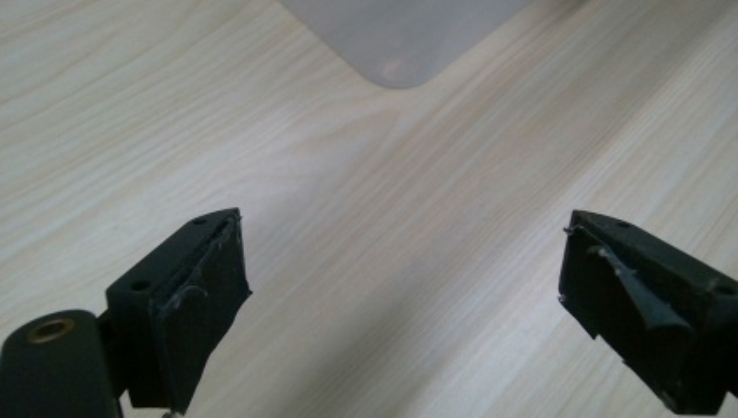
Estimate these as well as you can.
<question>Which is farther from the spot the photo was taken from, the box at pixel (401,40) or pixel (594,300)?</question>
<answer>The box at pixel (401,40).</answer>
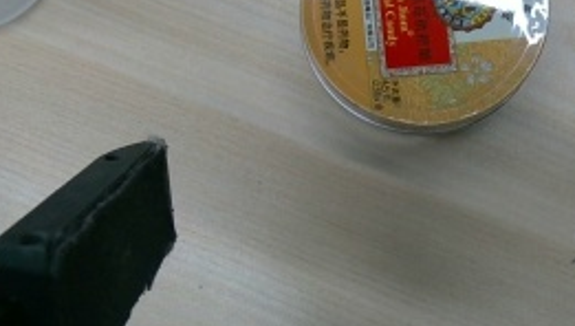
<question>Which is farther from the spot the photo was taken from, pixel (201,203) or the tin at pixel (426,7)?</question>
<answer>Pixel (201,203).</answer>
